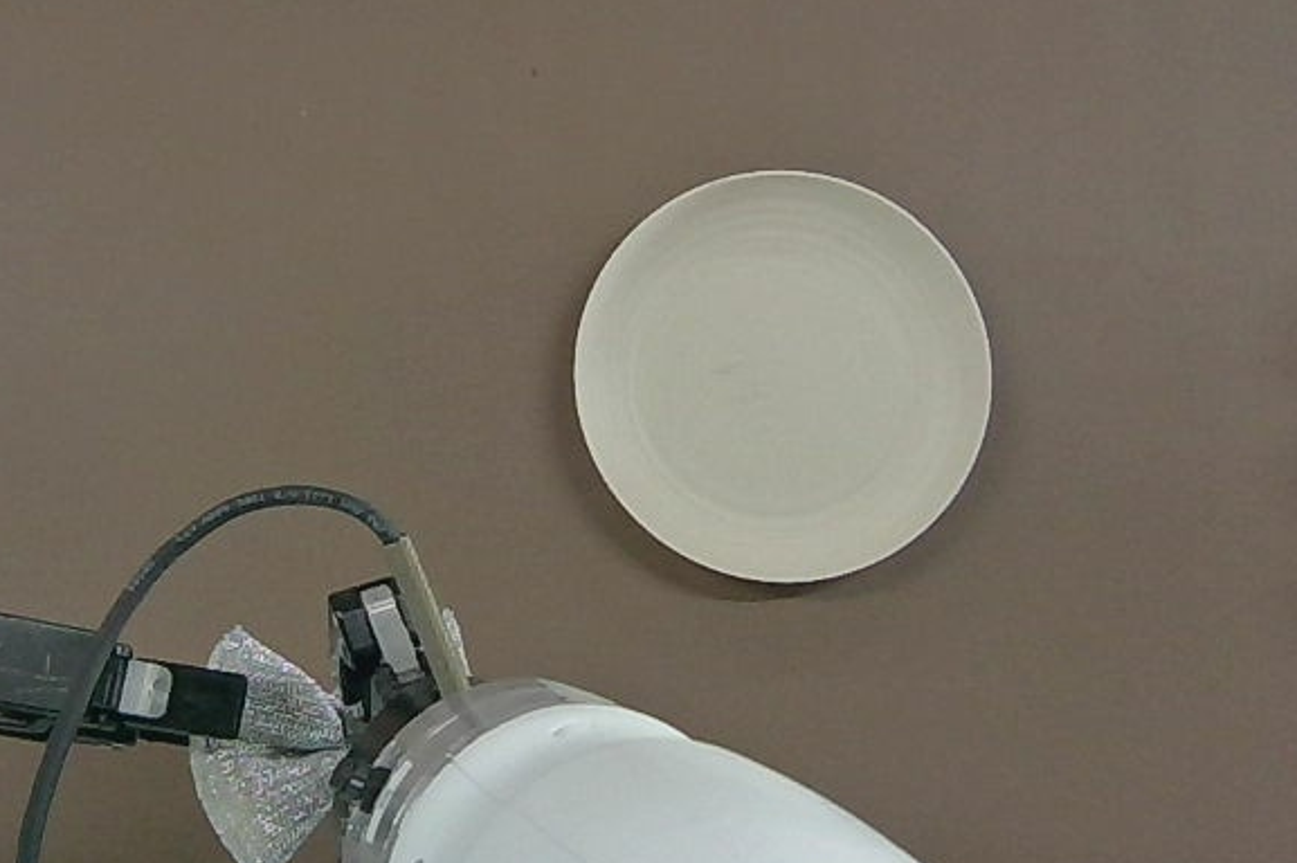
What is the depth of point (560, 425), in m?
0.850
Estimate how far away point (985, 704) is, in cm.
84.2
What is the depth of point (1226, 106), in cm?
87.8
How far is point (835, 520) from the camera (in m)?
0.842
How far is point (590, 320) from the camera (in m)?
0.847
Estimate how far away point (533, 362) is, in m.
0.861
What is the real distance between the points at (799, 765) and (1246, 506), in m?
0.286
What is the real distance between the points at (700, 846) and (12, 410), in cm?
69.3
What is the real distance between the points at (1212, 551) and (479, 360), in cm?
41.7
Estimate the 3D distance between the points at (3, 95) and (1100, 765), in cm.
71.8
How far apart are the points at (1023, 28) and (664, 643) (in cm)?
40.7
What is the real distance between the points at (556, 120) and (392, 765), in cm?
57.9
